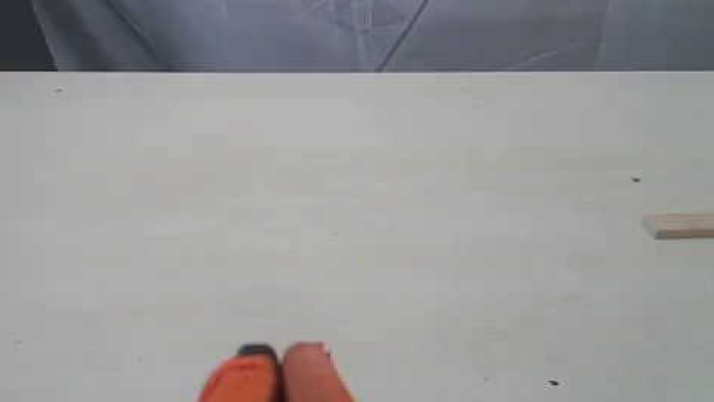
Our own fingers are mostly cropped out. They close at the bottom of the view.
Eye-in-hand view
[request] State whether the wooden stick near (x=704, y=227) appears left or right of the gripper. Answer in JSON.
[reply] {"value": "right"}
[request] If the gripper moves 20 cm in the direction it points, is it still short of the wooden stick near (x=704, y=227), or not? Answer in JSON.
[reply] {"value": true}
